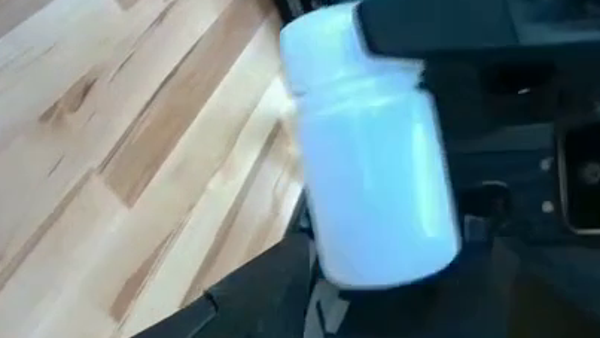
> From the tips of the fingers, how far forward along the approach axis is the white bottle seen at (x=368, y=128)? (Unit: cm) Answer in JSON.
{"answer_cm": 0.9}
